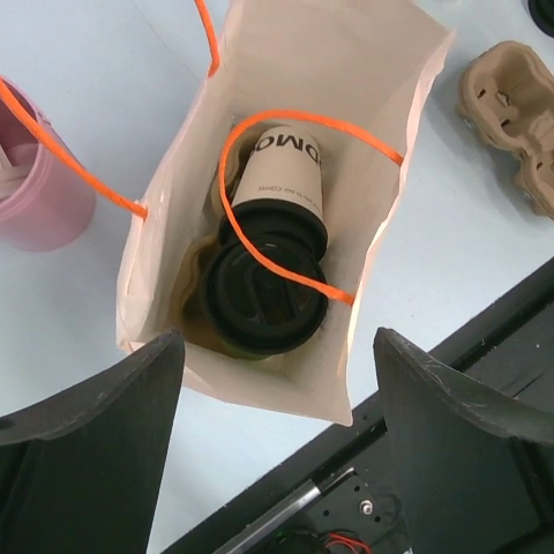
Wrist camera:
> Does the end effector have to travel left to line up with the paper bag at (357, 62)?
no
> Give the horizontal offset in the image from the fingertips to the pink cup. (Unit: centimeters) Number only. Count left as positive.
17.8
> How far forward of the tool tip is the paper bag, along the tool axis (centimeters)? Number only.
19.8
